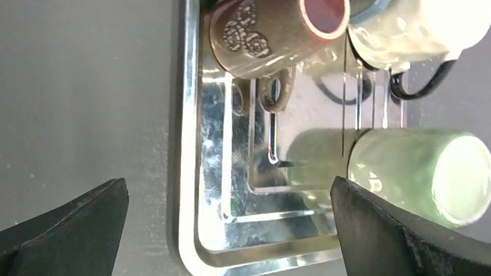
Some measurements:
> From the camera's point of view, which way should the gripper move to get away from the pale green ceramic mug, left or right? Format: JSON
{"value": "left"}
> Which side of the frame, left or right, holds the pale green ceramic mug? Format: JSON
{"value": "right"}
